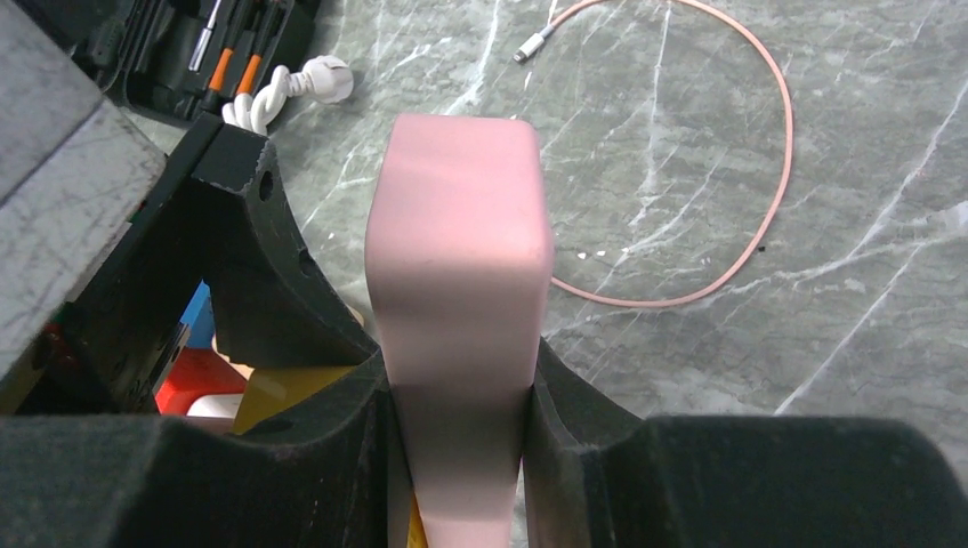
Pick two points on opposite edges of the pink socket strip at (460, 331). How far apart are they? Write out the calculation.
Actual size ≈ 2.7 cm
Opposite edges: (378, 331), (539, 331)
Size in the image = 539 - 378 = 161 px
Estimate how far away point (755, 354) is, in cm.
24.6
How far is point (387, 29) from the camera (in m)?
0.35
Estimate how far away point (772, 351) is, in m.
0.24
